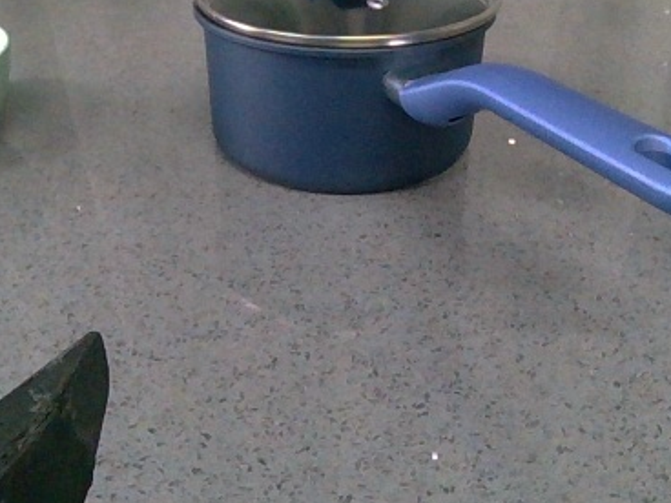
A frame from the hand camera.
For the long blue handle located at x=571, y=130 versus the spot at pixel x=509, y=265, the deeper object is the spot at pixel x=509, y=265.
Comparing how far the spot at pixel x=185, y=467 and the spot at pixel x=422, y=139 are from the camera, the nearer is the spot at pixel x=185, y=467.
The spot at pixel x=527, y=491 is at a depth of 0.245 metres.
